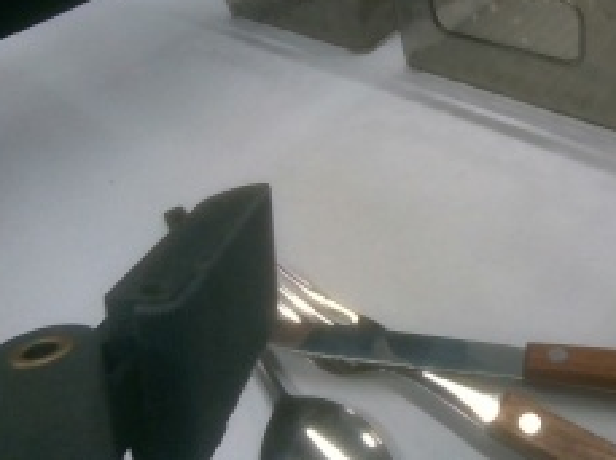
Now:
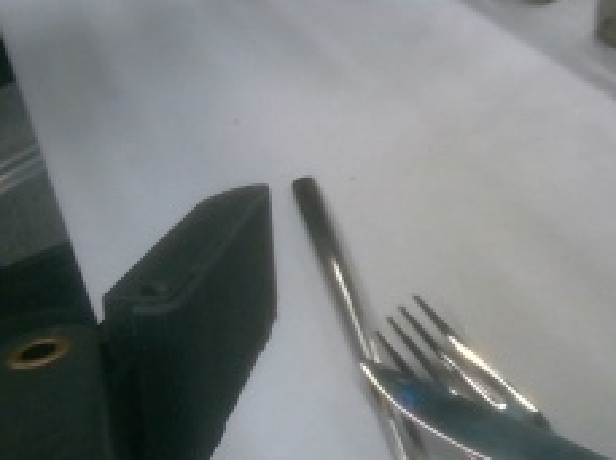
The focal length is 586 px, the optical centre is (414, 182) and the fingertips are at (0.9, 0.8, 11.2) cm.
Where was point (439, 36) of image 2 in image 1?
[284, 88]
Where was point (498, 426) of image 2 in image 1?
[341, 333]
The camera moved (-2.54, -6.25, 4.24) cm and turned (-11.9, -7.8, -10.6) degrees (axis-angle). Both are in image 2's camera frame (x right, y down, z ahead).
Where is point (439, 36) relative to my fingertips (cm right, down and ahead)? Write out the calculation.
Match in image 1: (284, 88)
Lens distortion: small
Corrected for the turn = (284, 88) rotated by (11.9, 7.8, 10.6) degrees = (392, -56)
Shift in y = -56 - 36 = -92 px
Pixels from centre = -56 - 182 = -238 px
Depth = (focal length × move down - pixels from centre × move ahead) / shift = (586 × (-6.25) - (-238) × 4.24) / (-92) = (-3662.5 - (-1009.12)) / (-92) = -2653.38 / (-92) = 28.8 cm
Right of the camera = (x - centre x) × depth / focal length = (439 - 414) × 28.8 / 586 = 1.2 cm
Down from the camera = (y - centre y) × depth / focal length = (36 - 182) × 28.8 / 586 = -7.2 cm
Offset = (right, down, depth) - fingertips = (1.2, -7.2, 28.8) - (0.9, 0.8, 11.2) = (0.3, -8.0, 17.6) cm
Is that point where the fingertips would close? no
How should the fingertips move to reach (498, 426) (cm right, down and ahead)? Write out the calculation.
Match in image 1: (341, 333)
Lens distortion: small
Corrected for the turn = (341, 333) rotated by (11.9, 7.8, 10.6) degrees = (407, 200)
Shift in y = 200 - 426 = -226 px
Pixels from centre = 200 - 182 = 18 px
Depth = (focal length × move down - pixels from centre × move ahead) / shift = (586 × (-6.25) - 18 × 4.24) / (-226) = (-3662.5 - 76.32) / (-226) = -3738.82 / (-226) = 16.5 cm
Right of the camera = (x - centre x) × depth / focal length = (498 - 414) × 16.5 / 586 = 2.4 cm
Down from the camera = (y - centre y) × depth / focal length = (426 - 182) × 16.5 / 586 = 6.9 cm
Offset = (right, down, depth) - fingertips = (2.4, 6.9, 16.5) - (0.9, 0.8, 11.2) = (1.5, 6.1, 5.3) cm
Is that point where the fingertips would close? no
